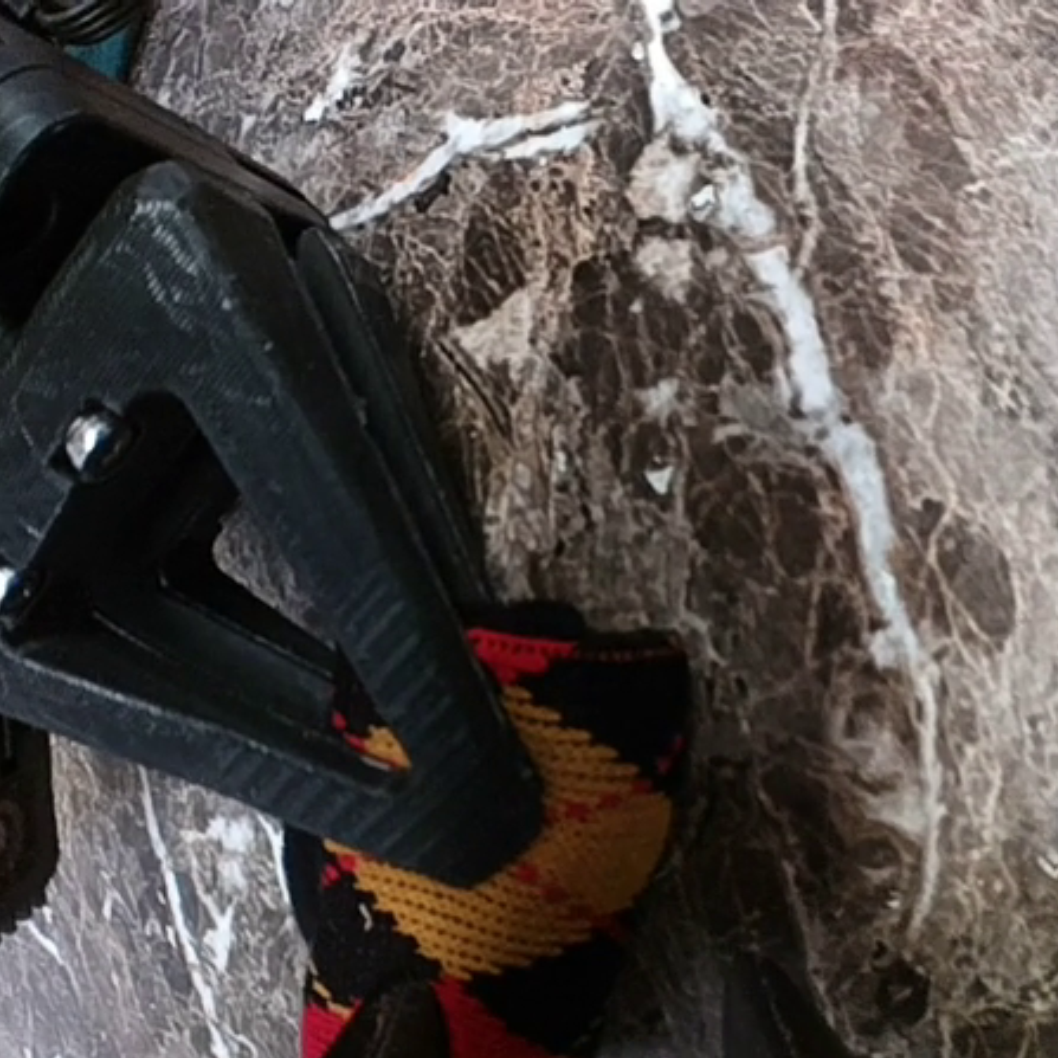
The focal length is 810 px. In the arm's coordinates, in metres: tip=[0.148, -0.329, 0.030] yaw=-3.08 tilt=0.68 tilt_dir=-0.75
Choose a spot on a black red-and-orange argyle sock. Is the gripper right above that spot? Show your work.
Black red-and-orange argyle sock: pixel (521, 952)
Going straight down, the gripper lands at: (580, 995)
Gap right in the picture ≈ -0.003 m
Gap up in the picture ≈ 0.008 m
Picture right, in the arm's axes = (cos(yaw), sin(yaw)) = (cos(-3.08), sin(-3.08)) = (-0.998, -0.062)
Picture up, in the arm's axes = (-sin(yaw), cos(yaw)) = (0.062, -0.998)
Move = gap right * picture right + gap up * picture up = -0.003 * (-0.998, -0.062) + 0.008 * (0.062, -0.998) = (0.003, -0.008) m
New position = tip + move = (0.148, -0.329) + (0.003, -0.008) = (0.151, -0.337) m
Length of the move = sqrt(0.003^2 + (-0.008)^2) = 0.009 m
Lined up (within 0.02 m)? 0.009 < 0.02, so yes
